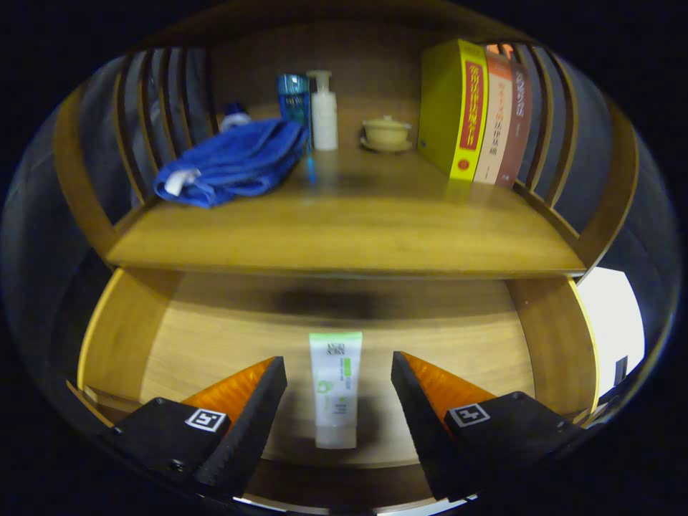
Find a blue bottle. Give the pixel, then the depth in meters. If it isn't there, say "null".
column 294, row 100, 0.280 m

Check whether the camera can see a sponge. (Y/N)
N

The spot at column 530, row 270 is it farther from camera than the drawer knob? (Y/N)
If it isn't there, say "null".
null

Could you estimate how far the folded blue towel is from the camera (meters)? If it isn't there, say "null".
0.208

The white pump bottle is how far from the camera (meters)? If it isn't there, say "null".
0.311

